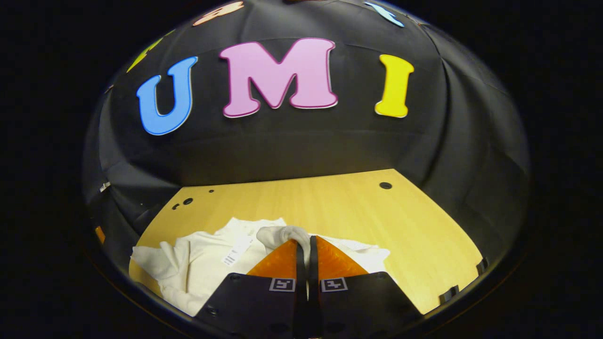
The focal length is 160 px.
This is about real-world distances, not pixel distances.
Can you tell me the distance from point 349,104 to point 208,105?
0.48m

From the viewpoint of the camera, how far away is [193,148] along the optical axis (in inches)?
18.39

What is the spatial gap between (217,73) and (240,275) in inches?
21.74

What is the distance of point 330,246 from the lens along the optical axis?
11.5 centimetres

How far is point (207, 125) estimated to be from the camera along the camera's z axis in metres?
0.42

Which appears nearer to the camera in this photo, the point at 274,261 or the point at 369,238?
the point at 274,261

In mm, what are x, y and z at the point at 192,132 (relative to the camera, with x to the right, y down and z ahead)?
(-397, -170, 419)

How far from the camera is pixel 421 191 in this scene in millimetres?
460

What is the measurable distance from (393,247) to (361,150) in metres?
0.44

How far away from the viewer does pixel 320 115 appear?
468 mm

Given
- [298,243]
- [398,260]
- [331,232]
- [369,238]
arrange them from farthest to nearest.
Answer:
1. [331,232]
2. [369,238]
3. [398,260]
4. [298,243]

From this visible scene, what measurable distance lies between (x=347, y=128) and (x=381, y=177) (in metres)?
0.29

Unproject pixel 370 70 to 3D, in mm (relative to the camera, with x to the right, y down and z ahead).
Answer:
(233, -404, 362)

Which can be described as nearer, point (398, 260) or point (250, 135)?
point (398, 260)

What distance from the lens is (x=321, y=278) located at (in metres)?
0.07

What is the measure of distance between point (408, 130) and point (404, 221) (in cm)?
45.6

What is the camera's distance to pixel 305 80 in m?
0.38

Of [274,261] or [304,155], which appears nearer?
[274,261]

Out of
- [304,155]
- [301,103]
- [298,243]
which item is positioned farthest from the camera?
[304,155]

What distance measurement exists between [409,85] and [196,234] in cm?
98.2

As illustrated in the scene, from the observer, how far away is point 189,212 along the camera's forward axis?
0.47 m

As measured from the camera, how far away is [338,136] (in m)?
0.53

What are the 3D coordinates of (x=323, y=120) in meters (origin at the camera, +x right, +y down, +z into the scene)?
(0.073, -0.206, 0.483)
